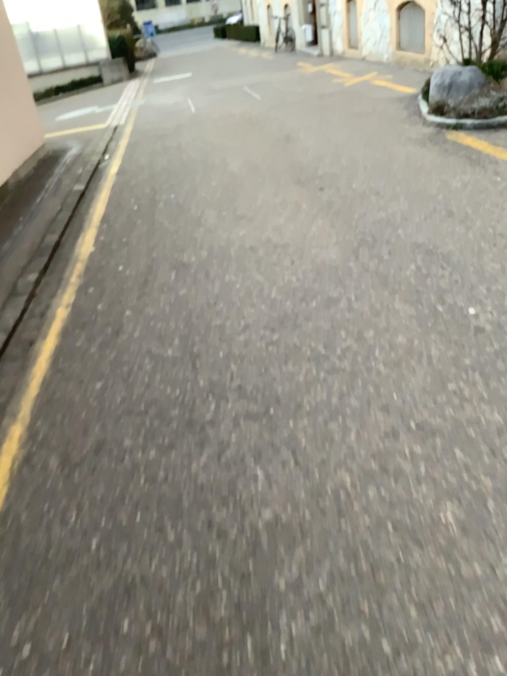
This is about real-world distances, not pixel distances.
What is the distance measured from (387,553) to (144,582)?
0.65 m

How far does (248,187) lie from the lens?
4.73 m

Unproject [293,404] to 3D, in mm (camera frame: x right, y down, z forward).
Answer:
(150, 244, 2127)

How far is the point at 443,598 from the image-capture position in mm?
1374

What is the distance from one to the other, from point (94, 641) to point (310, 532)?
0.61 m

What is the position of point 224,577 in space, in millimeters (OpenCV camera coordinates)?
(-76, 630, 1521)

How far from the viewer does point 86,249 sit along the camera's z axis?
4084mm

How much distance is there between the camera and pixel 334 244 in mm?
3427

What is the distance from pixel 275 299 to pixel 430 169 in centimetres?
223

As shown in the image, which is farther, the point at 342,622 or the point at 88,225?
the point at 88,225

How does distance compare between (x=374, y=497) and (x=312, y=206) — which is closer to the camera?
(x=374, y=497)

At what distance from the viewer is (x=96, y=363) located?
2626mm

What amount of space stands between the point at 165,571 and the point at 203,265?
2185mm

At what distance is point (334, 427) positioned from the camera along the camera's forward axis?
77.9 inches

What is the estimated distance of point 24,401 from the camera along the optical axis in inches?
97.3

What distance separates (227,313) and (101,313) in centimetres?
73

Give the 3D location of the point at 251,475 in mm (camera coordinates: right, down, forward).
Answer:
(-7, 440, 1836)

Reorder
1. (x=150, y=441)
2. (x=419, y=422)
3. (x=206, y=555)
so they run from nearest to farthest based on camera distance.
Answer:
1. (x=206, y=555)
2. (x=419, y=422)
3. (x=150, y=441)

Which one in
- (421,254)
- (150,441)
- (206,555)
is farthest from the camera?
(421,254)

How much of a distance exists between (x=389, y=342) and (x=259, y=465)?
0.85m

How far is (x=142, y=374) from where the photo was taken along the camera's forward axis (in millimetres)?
2477

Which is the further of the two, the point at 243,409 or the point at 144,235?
the point at 144,235

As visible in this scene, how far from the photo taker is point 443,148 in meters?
4.85
